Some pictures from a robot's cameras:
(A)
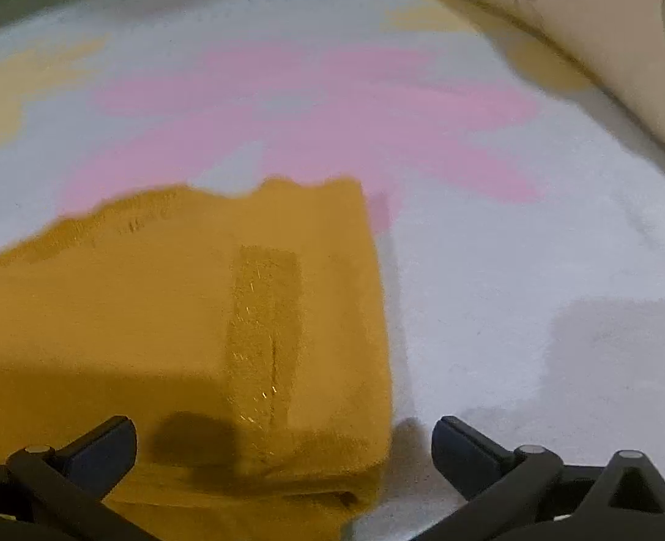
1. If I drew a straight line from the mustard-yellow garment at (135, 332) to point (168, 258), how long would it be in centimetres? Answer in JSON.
{"estimate_cm": 3.7}
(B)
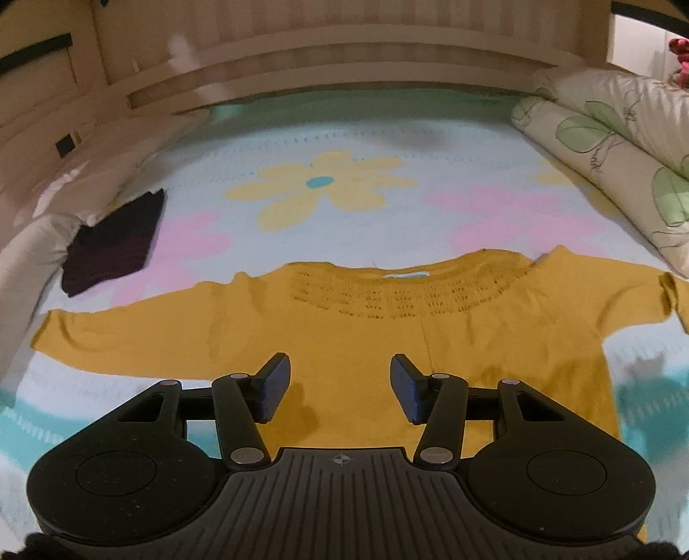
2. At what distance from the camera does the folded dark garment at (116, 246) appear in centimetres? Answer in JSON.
{"estimate_cm": 44.4}
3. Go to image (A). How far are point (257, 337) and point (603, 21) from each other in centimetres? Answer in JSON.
{"estimate_cm": 30.3}
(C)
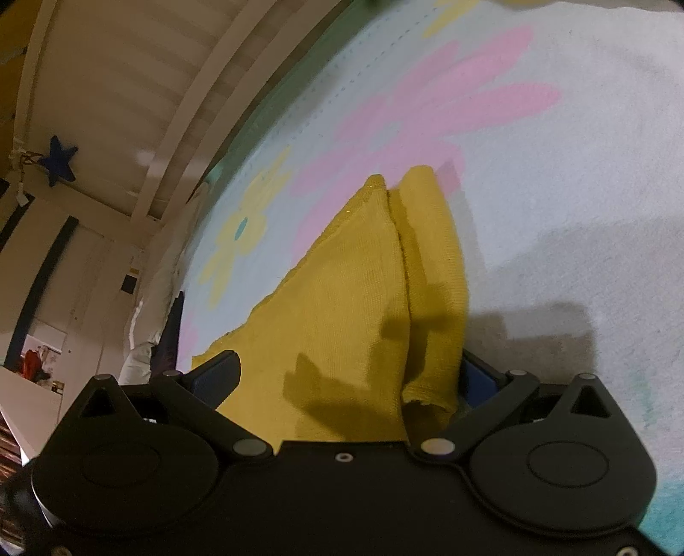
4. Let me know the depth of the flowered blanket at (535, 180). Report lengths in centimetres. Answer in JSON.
{"estimate_cm": 15.3}
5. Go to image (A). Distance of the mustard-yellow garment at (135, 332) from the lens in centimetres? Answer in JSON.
{"estimate_cm": 17.0}
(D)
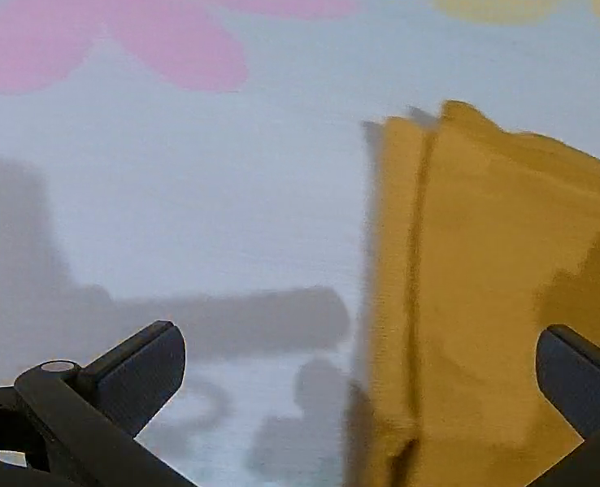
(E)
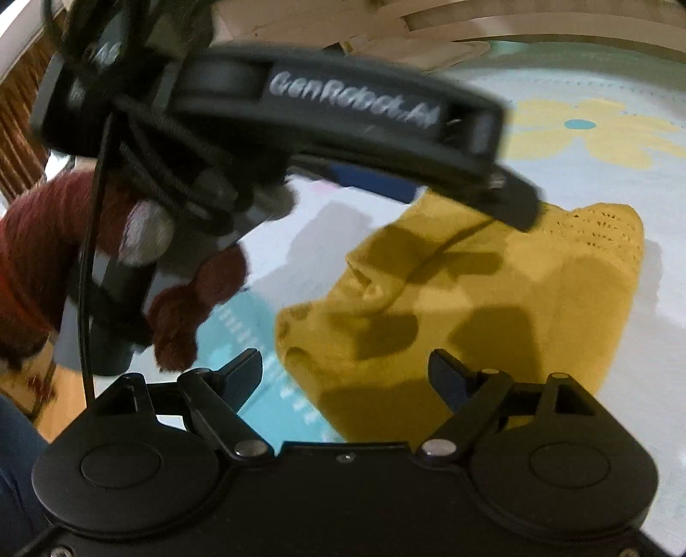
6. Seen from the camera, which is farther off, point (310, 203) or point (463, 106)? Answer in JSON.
{"estimate": "point (310, 203)"}
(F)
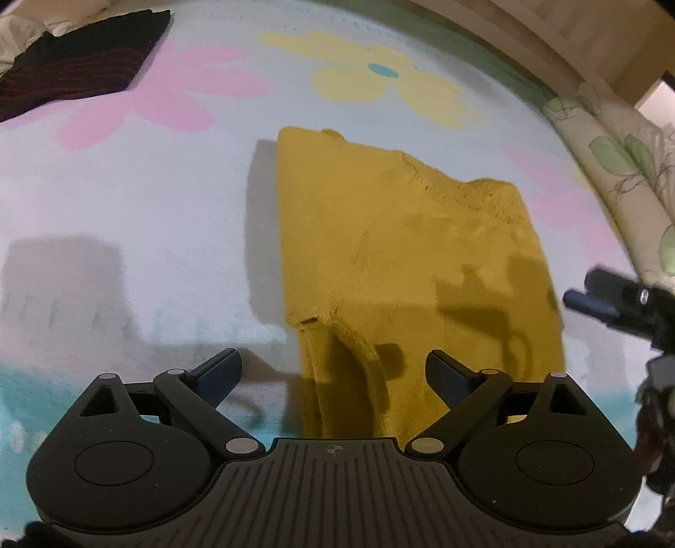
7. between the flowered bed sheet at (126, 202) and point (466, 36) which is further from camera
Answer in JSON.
{"estimate": "point (466, 36)"}
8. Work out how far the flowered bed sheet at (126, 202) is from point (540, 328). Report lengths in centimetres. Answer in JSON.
{"estimate_cm": 29.1}
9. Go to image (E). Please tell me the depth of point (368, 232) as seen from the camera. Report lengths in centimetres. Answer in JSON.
{"estimate_cm": 32.6}
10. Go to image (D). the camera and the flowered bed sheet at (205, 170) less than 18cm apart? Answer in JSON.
{"estimate": false}
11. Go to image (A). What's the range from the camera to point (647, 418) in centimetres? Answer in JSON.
{"estimate_cm": 15.7}
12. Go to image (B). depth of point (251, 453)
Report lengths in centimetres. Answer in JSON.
{"estimate_cm": 6.2}
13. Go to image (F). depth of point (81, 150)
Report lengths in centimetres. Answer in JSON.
{"estimate_cm": 15.1}
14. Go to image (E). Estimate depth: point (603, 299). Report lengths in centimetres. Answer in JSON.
{"estimate_cm": 17.0}
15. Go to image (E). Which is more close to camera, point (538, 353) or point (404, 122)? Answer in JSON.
{"estimate": "point (404, 122)"}
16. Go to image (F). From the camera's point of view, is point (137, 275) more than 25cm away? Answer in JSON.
{"estimate": false}
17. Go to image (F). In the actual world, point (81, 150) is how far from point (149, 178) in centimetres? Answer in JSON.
{"estimate_cm": 7.2}
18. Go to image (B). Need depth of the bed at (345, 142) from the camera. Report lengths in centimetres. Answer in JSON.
{"estimate_cm": 63.0}
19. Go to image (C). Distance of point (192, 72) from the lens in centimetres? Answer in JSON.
{"estimate_cm": 66.0}
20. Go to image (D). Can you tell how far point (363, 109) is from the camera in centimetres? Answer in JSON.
{"estimate_cm": 25.9}
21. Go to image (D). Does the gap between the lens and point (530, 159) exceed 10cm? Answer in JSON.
{"estimate": true}
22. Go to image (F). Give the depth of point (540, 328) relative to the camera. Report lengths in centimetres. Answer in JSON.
{"estimate_cm": 19.7}
